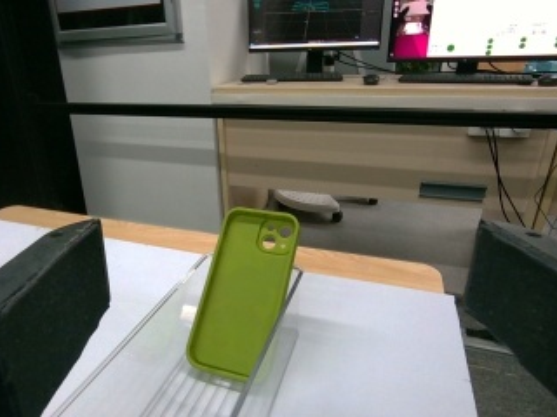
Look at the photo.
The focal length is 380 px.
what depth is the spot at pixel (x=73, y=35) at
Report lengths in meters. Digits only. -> 1.51
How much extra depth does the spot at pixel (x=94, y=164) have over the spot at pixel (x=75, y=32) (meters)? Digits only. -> 0.28
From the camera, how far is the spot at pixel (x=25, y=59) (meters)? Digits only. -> 1.38
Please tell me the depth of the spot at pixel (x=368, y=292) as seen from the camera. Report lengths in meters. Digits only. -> 0.43
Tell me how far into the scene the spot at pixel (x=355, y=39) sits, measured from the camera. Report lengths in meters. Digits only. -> 1.62
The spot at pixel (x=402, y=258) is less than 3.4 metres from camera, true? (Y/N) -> Y
